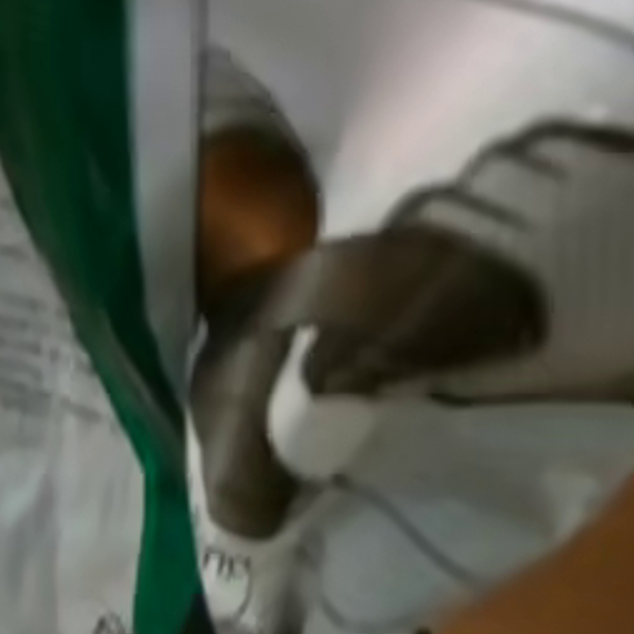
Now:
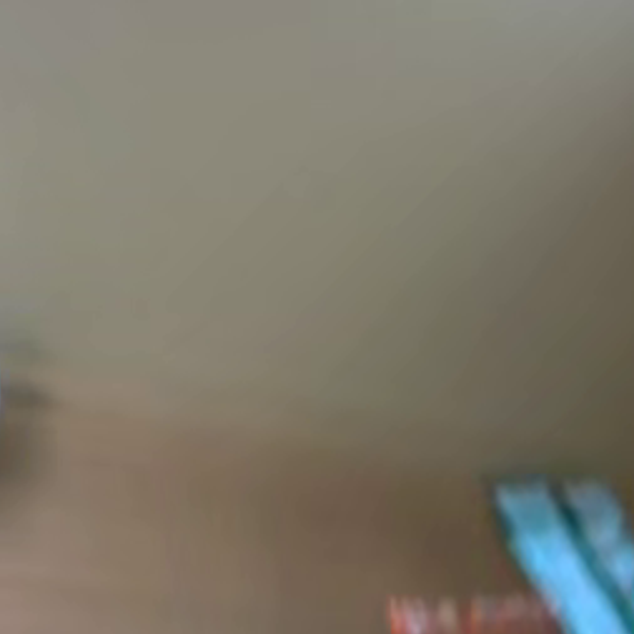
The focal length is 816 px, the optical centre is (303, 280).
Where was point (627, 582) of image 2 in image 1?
out of view
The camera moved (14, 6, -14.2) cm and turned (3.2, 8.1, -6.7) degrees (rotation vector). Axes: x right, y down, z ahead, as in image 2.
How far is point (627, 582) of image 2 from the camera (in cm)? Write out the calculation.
Same point in image 1: out of view, so can't triangulate
Depth by eye ≈ 72.3 cm
